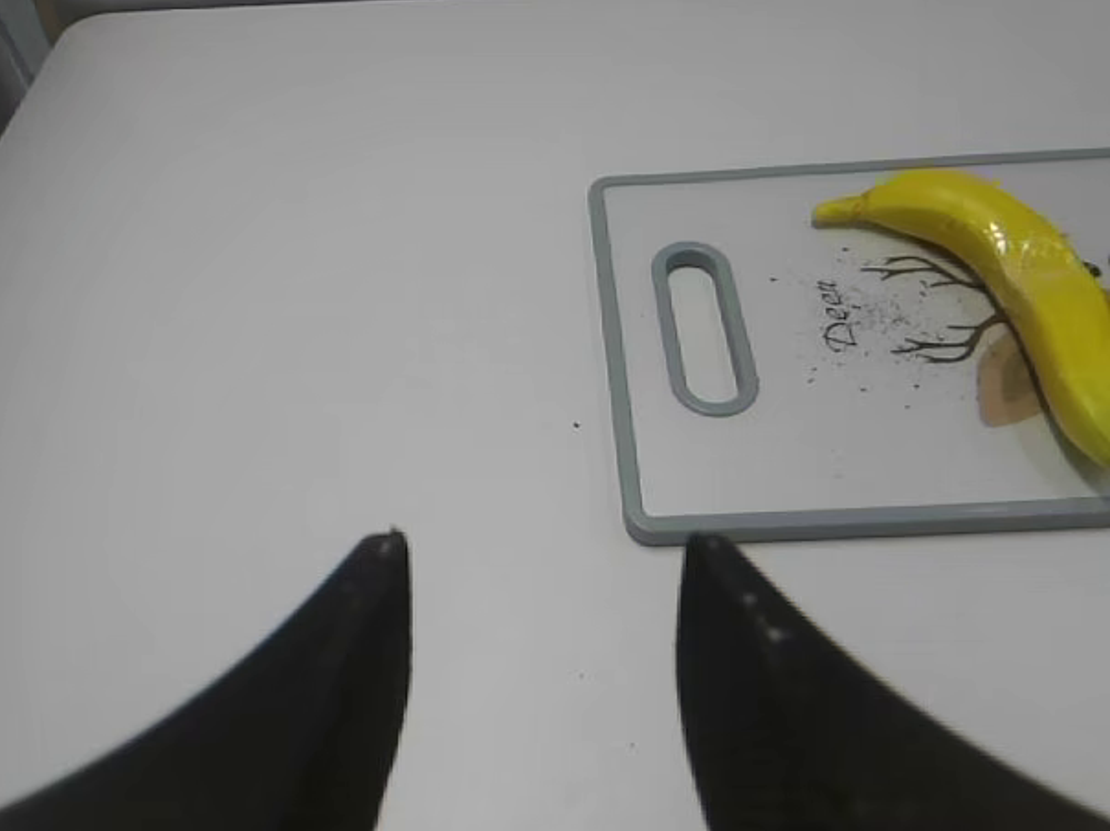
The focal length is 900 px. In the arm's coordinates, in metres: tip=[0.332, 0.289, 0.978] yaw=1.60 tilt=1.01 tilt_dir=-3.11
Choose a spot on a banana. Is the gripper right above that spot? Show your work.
Banana: at (1055, 307)
Where the gripper would land: below the picture
Error right in the picture ≈ 0.227 m
Error up in the picture ≈ 0.214 m
Picture right, in the arm's axes = (cos(yaw), sin(yaw)) = (cos(1.60), sin(1.60)) = (-0.029, 1.000)
Picture up, in the arm's axes = (-sin(yaw), cos(yaw)) = (-1.000, -0.029)
Move = error right × picture right + error up × picture up = 0.227 × (-0.029, 1.000) + 0.214 × (-1.000, -0.029) = (-0.221, 0.221) m
Goal = tip + move = (0.332, 0.289) + (-0.221, 0.221) = (0.111, 0.510) m
Distance to move = √((-0.221)² + 0.221²) = 0.313 m
Lined up (within 0.02 m)? 0.313 ≥ 0.02, so no
